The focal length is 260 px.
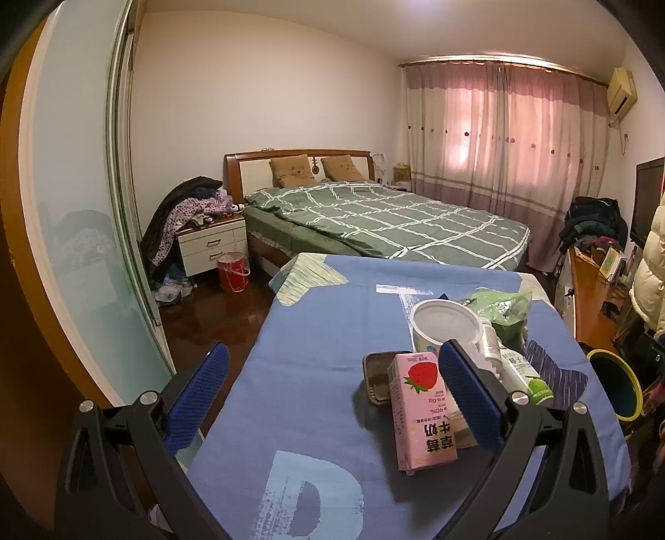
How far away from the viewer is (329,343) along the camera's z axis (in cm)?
40.0

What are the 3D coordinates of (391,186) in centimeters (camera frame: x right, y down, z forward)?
(87.3, -127.5, 348.8)

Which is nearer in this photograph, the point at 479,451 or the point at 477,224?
the point at 479,451

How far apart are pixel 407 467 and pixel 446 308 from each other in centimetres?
22.9

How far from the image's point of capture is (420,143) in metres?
3.335

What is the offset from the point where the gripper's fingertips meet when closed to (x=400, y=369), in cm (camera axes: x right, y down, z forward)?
(7.7, 7.2, 13.4)

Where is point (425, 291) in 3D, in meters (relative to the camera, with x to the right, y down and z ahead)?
(0.207, 0.038, 0.535)

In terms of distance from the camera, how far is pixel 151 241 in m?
1.743

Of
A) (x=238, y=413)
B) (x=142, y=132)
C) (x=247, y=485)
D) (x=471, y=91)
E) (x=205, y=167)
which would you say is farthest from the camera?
(x=471, y=91)

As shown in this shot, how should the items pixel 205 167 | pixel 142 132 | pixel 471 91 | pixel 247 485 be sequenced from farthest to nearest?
pixel 471 91 → pixel 205 167 → pixel 142 132 → pixel 247 485

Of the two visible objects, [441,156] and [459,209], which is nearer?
[459,209]

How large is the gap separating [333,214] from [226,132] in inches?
55.32

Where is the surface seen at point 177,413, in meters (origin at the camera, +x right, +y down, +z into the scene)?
(-0.051, 0.046, 0.064)

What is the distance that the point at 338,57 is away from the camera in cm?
240.5

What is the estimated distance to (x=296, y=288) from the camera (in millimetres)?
544

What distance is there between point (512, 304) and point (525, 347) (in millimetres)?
84

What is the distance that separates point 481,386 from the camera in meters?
0.075

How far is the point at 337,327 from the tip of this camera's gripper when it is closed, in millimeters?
313

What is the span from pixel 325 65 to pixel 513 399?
11.432 feet

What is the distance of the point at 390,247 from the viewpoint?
4.140ft

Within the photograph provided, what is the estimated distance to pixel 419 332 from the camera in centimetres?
29.6

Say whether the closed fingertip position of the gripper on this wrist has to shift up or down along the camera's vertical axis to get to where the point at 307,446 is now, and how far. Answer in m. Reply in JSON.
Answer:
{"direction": "down", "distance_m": 0.166}

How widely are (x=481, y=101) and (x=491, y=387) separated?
3.849 meters

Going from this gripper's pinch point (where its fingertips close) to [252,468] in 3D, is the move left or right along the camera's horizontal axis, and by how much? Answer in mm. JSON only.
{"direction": "left", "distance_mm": 87}

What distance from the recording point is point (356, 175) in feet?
9.801

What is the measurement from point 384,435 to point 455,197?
361.1 centimetres

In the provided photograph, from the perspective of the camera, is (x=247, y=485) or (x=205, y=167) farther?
(x=205, y=167)
